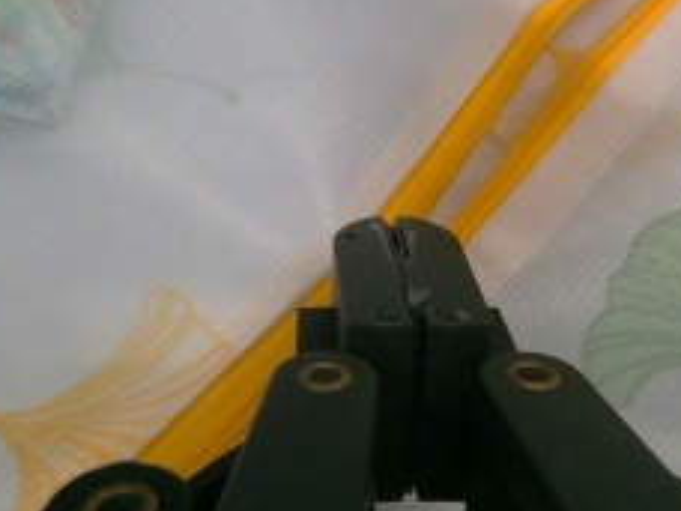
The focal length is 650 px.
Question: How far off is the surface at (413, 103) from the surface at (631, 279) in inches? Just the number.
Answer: 2.0

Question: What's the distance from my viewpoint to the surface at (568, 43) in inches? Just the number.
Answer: 5.2

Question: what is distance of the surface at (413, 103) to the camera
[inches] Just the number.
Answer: 5.0

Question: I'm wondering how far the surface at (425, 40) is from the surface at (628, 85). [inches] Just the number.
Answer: 1.6

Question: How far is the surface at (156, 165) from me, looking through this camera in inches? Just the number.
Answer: 4.7

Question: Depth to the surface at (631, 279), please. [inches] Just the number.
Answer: 4.5

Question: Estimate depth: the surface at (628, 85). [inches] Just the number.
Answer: 5.1

